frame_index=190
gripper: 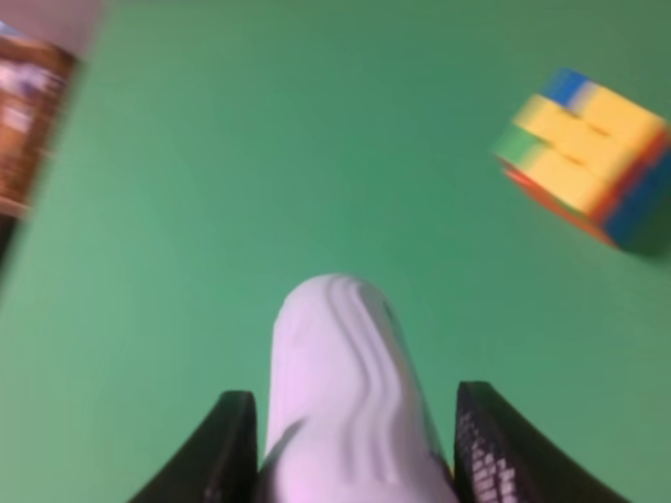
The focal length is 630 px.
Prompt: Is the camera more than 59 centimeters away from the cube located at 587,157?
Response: No.

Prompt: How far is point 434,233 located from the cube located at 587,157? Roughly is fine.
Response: 13 centimeters.

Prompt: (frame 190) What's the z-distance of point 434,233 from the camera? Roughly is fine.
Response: 40 centimeters.

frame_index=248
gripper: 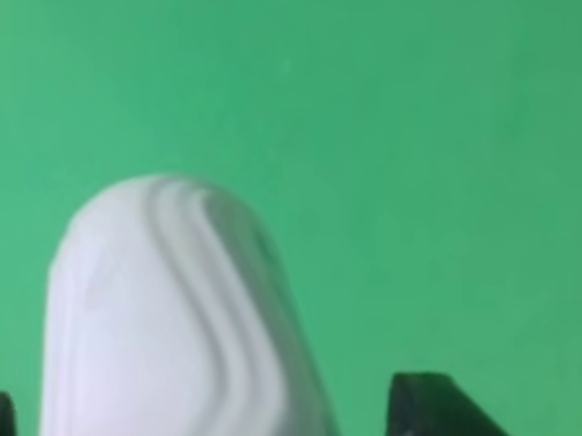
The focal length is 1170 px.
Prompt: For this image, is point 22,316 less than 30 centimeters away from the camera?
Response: No.

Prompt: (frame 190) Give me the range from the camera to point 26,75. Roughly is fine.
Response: 128 centimeters.

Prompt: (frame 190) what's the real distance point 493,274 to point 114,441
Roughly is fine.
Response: 33 centimeters.

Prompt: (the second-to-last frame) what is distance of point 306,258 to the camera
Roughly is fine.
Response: 46 centimeters.

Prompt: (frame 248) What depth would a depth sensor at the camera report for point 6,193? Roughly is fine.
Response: 61 centimeters.

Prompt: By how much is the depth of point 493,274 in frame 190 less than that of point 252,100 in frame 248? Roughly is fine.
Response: 14 centimeters.

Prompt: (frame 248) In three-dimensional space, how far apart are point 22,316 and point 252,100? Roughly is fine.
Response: 16 centimeters.

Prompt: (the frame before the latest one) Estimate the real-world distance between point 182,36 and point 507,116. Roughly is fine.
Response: 39 centimeters.

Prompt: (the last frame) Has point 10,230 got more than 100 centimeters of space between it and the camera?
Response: No.

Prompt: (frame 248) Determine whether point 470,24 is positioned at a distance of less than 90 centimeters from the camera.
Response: Yes.

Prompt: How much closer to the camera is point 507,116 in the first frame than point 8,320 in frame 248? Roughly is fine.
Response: 17 centimeters.

